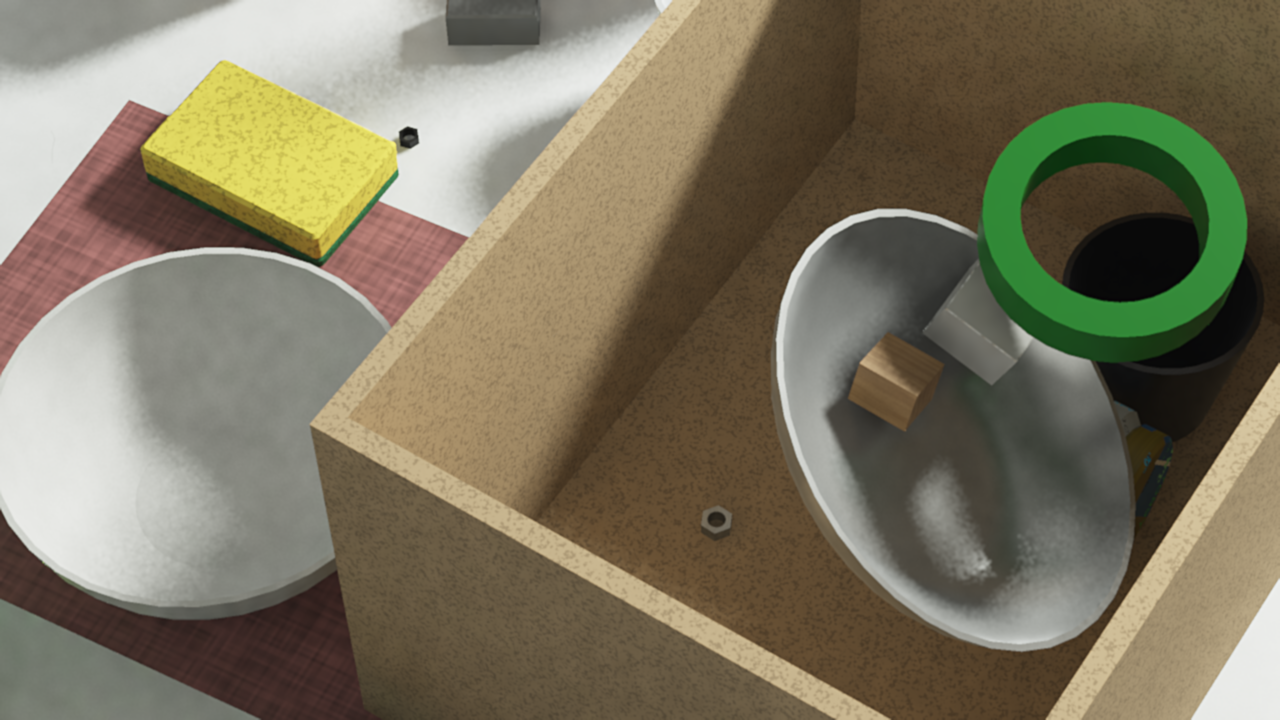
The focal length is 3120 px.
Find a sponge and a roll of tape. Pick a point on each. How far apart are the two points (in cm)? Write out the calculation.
Sponge: at (271, 162), depth ≈ 148.2 cm
Roll of tape: at (1143, 151), depth ≈ 127.8 cm
Offset in the image plane ≈ 38.1 cm
Depth offset = 148.2 - 127.8 = 20.4 cm
Straight-line distance = √(offset in the image plane² + depth offset²) = √(38.1² + 20.4²) = 43.2 cm
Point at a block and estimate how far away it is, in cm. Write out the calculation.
Pixel: (896, 381)
Edge pixels: (861, 361), (929, 400)
Span in the image = √((929 - 861)² + (400 - 361)²) = 78 px
True span ≈ 3.2 cm
Depth = focal length × true span / span in the image = 3120 × 3.2 / 78 = 128.0 cm
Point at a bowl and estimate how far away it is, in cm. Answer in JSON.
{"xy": [972, 471], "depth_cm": 130.3}
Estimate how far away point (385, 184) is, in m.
1.50
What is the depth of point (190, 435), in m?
1.42
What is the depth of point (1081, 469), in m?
1.31
